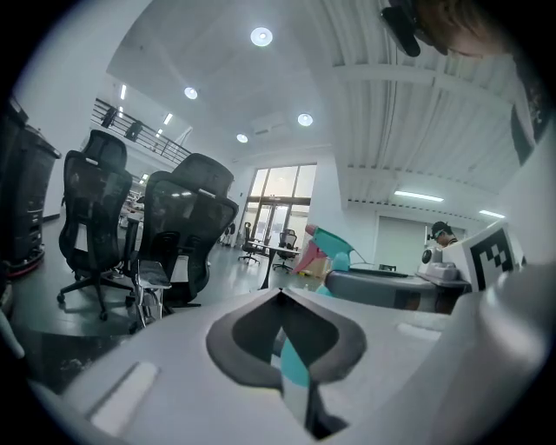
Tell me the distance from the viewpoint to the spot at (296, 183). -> 207.3 inches
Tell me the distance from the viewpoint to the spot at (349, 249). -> 5.5 inches
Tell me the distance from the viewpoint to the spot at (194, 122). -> 165.8 inches
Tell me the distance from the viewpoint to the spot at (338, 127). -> 55.7 inches
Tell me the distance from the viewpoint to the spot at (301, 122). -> 147.3 inches
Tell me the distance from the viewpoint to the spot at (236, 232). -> 227.4 inches
